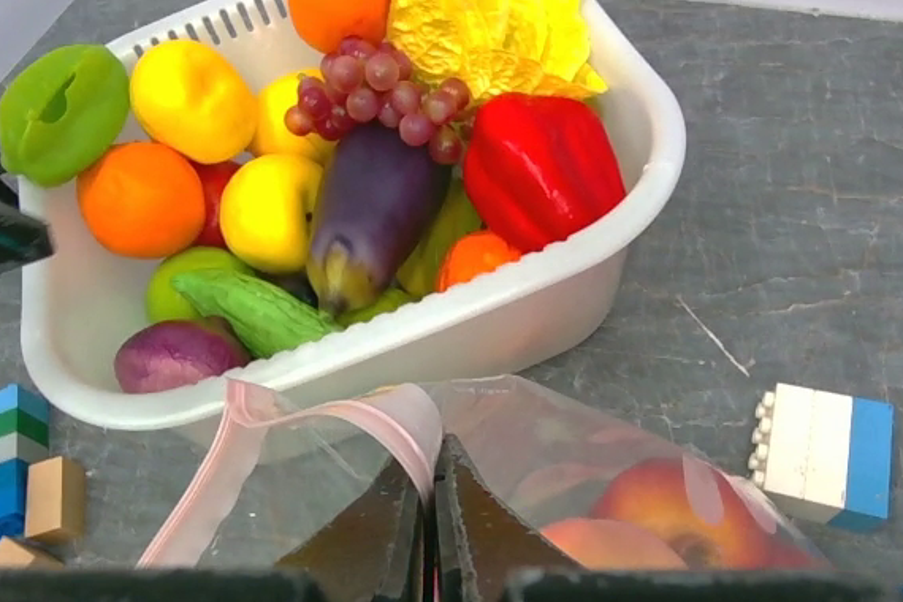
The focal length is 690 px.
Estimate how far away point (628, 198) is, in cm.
30.6
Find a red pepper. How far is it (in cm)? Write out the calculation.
Pixel: (544, 181)
Edge pixels: (470, 197), (604, 130)
Size in the image = √((604 - 470)² + (197 - 130)²) = 150 px
Physical size ≈ 7.6 cm
Distance = focal length × physical size / size in the image = 690 × 7.6 / 150 = 35.0 cm
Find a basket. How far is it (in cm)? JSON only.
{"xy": [67, 339], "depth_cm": 35.1}
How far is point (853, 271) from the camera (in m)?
0.431
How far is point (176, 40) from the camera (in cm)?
41.1
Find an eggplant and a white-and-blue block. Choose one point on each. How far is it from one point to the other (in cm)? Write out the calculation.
Eggplant: at (385, 184), depth ≈ 37.8 cm
White-and-blue block: at (818, 463), depth ≈ 35.2 cm
Gap across the image ≈ 27.1 cm
Depth gap = 37.8 - 35.2 = 2.6 cm
Distance = √(gap across the image² + depth gap²) = √(27.1² + 2.6²) = 27.2 cm
